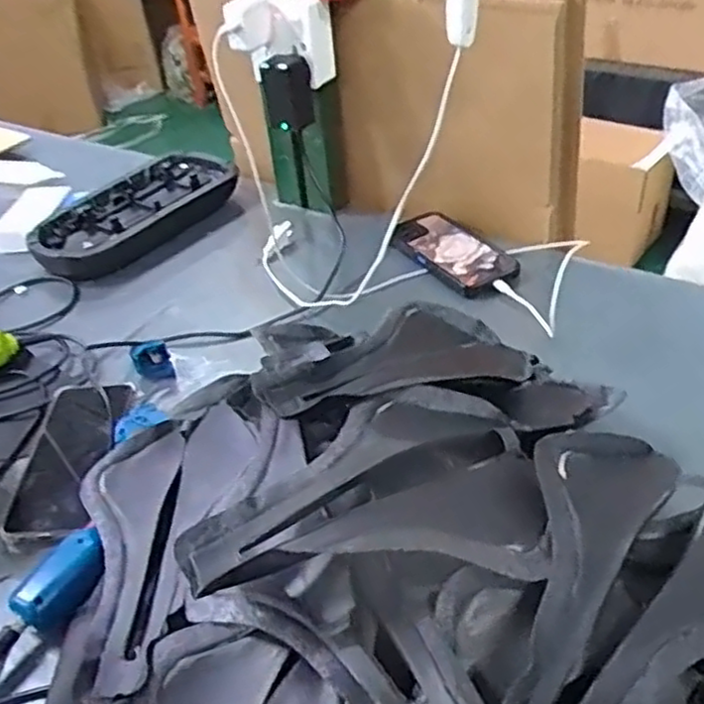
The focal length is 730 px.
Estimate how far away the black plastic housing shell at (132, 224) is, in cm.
94.9
